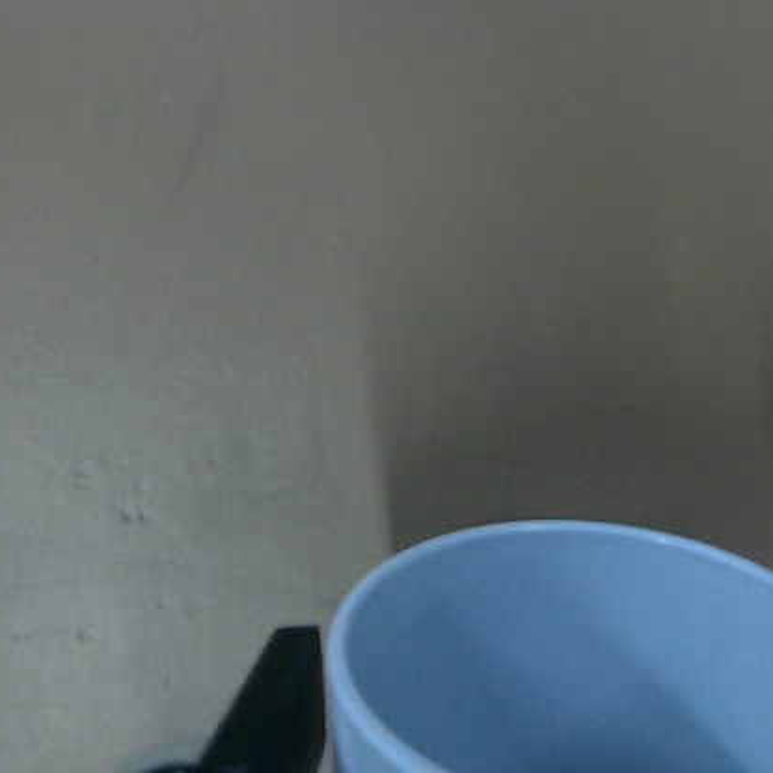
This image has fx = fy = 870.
Question: Which direction, left or right, aligns the end effector with the cup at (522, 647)?
Answer: Left

Question: How far does the cup lie from the point of view of this shot?
Answer: Roughly 15.1cm

